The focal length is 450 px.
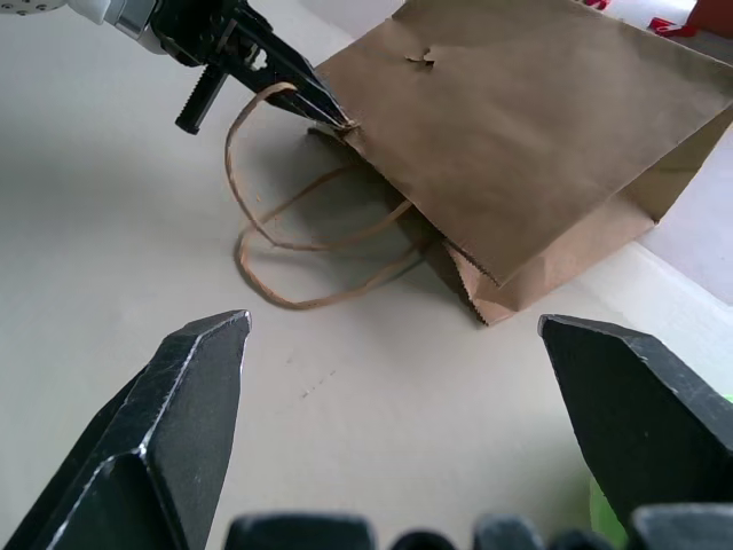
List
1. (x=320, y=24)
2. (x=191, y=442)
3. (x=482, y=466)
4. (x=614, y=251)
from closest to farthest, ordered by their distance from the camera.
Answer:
(x=191, y=442) < (x=482, y=466) < (x=614, y=251) < (x=320, y=24)

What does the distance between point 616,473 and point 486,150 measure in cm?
17.9

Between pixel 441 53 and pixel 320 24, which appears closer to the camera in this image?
pixel 441 53

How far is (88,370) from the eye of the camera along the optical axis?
203mm

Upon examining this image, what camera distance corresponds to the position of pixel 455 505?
16.6 centimetres

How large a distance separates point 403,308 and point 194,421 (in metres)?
0.161

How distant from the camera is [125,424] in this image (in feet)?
0.198

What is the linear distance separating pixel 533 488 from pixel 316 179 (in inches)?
8.00

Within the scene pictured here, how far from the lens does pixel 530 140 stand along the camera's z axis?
0.718 feet

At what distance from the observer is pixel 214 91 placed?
245mm

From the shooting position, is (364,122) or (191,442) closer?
(191,442)

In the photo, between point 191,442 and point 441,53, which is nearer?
point 191,442

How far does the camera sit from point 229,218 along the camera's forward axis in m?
0.262

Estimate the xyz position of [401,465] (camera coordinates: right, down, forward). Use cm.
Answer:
(1.7, 7.4, 17.6)

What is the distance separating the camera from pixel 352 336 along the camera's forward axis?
21.4cm

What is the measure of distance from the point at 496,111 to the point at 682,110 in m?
0.082

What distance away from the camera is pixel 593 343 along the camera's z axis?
8.3 cm

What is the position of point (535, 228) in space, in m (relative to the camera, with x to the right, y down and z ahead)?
(0.079, -0.022, 0.201)

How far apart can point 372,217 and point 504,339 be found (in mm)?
104

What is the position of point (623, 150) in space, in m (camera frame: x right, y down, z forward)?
(0.120, -0.057, 0.202)

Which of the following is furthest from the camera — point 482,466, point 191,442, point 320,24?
point 320,24

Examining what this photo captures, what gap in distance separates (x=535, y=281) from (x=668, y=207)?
0.339ft

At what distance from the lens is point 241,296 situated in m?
0.229
